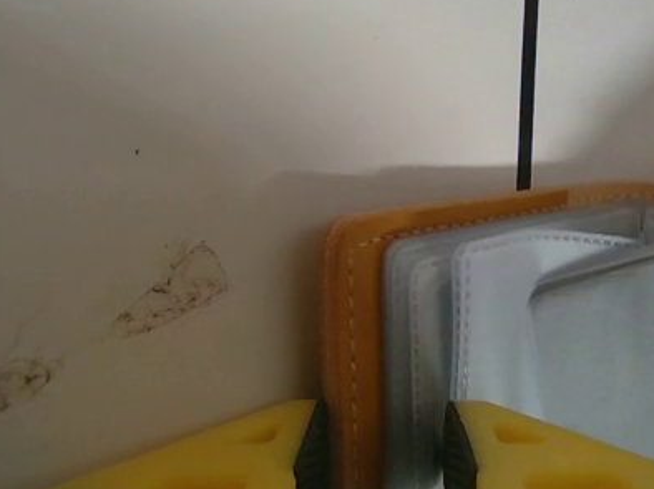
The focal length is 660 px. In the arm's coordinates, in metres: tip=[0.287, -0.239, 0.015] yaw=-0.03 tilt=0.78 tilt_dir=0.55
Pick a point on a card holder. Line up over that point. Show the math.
Card holder: pixel (356, 289)
Spot straight below the gripper: (386, 430)
Gap right in the picture: about -0.005 m
Gap up in the picture: about 0.021 m
Picture right, in the arm's axes = (cos(yaw), sin(yaw)) = (cos(-0.03), sin(-0.03)) = (1.000, -0.030)
Picture up, in the arm's axes = (-sin(yaw), cos(yaw)) = (0.030, 1.000)
Move = gap right * picture right + gap up * picture up = -0.005 * (1.000, -0.030) + 0.021 * (0.030, 1.000) = (-0.004, 0.021) m
Goal = tip + move = (0.287, -0.239) + (-0.004, 0.021) = (0.283, -0.218) m
Length of the move = sqrt((-0.004)^2 + 0.021^2) = 0.021 m
Lined up before moving (within 0.02 m)? 0.021 >= 0.02, so no
